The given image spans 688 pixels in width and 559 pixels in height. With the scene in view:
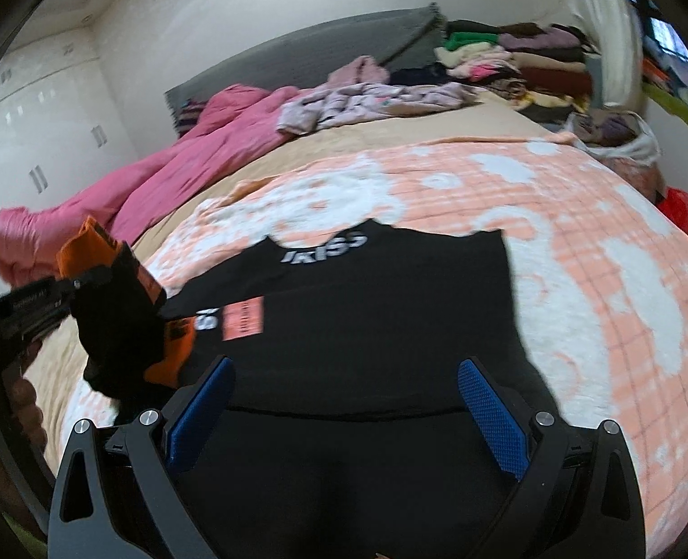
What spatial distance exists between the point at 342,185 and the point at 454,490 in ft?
1.424

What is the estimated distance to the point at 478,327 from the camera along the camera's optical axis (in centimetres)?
18.6

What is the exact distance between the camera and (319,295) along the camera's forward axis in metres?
0.257

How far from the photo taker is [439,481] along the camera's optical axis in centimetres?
12.2

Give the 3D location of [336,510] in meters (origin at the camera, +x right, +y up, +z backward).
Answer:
(-0.005, -0.138, -0.123)

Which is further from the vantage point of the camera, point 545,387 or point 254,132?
point 254,132

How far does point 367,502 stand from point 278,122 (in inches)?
39.55

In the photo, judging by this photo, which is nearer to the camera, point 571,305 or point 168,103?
point 571,305

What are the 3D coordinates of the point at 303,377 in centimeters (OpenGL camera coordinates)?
(-3.0, -7.2, -19.4)

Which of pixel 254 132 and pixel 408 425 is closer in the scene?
pixel 408 425

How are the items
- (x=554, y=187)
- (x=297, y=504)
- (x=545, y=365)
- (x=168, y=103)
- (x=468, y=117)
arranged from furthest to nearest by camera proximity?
(x=168, y=103)
(x=468, y=117)
(x=554, y=187)
(x=545, y=365)
(x=297, y=504)

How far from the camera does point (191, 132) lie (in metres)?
1.357

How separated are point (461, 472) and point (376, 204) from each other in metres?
0.333

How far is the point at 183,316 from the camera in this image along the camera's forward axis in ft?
0.923

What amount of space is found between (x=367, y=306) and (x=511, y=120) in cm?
74.9

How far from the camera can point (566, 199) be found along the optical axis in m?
0.281

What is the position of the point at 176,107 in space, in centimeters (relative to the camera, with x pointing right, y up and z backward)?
(-132.9, 137.1, -157.9)

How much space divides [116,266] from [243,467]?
0.187 metres

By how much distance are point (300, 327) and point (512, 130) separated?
26.85 inches

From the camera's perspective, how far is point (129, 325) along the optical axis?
0.198 meters

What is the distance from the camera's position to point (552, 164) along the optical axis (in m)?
0.358

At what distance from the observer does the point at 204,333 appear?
0.250m

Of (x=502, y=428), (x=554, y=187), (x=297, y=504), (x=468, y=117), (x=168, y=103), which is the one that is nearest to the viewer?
(x=502, y=428)
